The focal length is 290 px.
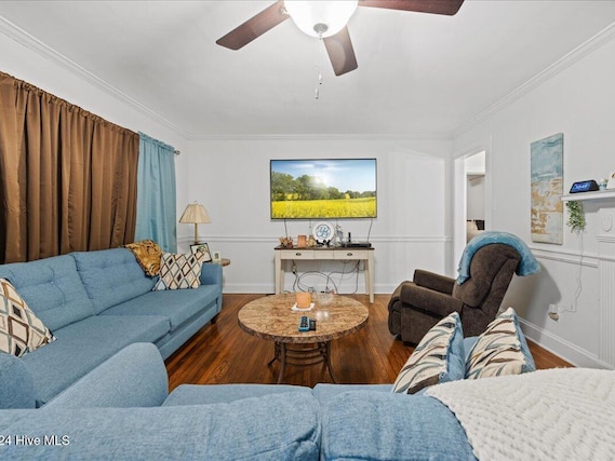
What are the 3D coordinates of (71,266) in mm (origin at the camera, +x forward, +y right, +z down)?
(2192, -1707, 259)

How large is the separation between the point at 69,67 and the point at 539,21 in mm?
3495

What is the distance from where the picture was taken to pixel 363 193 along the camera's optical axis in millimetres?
4381

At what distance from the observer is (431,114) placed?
3555mm

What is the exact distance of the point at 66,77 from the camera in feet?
8.21

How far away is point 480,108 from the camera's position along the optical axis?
332cm

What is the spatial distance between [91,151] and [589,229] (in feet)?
13.6

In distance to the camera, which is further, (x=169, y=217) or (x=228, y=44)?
(x=169, y=217)

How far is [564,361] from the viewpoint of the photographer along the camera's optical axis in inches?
89.7

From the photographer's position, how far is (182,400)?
1.15 metres

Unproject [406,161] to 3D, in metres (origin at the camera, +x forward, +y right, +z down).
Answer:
(4.39, 1.51, -1.04)

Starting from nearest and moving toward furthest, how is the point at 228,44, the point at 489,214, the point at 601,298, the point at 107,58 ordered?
the point at 228,44
the point at 601,298
the point at 107,58
the point at 489,214

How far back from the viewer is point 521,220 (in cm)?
286

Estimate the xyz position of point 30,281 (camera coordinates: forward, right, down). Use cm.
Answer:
(186, -169, 31)

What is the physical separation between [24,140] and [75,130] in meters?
0.43

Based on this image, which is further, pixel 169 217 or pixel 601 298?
pixel 169 217

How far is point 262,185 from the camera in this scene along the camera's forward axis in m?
4.51

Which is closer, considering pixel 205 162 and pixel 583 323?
pixel 583 323

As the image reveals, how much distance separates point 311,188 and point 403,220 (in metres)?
1.48

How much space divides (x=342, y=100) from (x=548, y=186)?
210cm

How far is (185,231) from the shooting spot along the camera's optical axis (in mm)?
4417

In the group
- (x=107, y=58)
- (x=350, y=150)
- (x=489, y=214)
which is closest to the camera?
(x=107, y=58)

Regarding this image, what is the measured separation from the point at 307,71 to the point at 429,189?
2743mm
